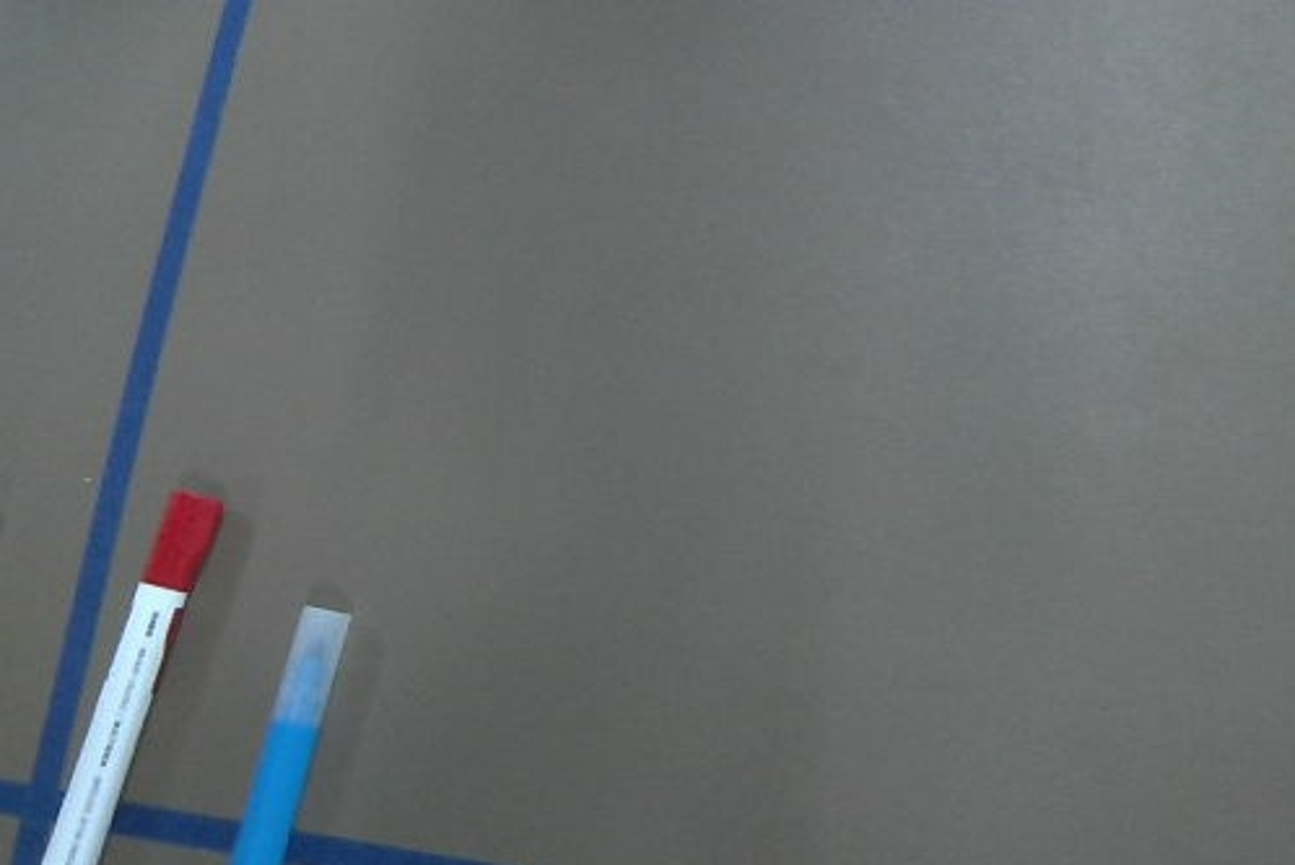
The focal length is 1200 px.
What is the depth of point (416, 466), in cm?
39.4
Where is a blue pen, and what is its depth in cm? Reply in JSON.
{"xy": [294, 733], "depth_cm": 36.7}
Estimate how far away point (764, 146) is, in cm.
40.7
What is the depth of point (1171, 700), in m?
0.35
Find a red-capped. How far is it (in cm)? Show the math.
Location: (190, 520)
Edges: (168, 588), (199, 497)
Apparent size = sqrt((199 - 168)**2 + (588 - 497)**2) = 96 px
Actual size ~ 3.0 cm
Depth = focal length * actual size / apparent size = 1200 * 3.0 / 96 = 37.5 cm
